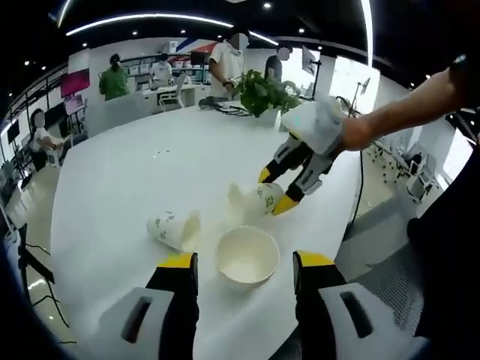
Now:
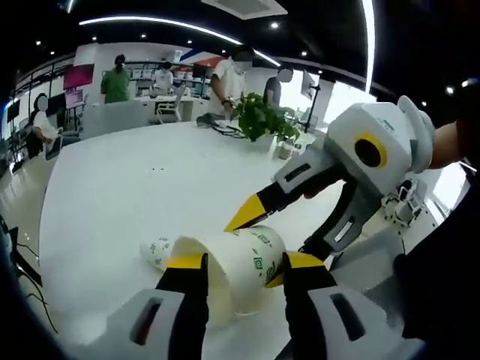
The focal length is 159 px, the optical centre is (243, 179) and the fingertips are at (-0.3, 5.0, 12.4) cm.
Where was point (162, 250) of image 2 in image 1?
[166, 222]
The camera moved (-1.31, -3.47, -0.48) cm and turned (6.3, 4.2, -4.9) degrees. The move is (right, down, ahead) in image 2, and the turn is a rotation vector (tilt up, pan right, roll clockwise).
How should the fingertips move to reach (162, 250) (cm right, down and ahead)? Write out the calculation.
In image 1: (166, 222)
Lens distortion: too large to triangulate
Depth by eye ≈ 22.3 cm
Right of the camera ≈ -13.7 cm
Down from the camera ≈ 11.9 cm
From the fingertips = (right, down, depth) − fingertips = (-13.7, 11.9, 22.3) − (-0.3, 5.0, 12.4) = (-13.4, 6.9, 9.9) cm
Is that point where the fingertips would close? no
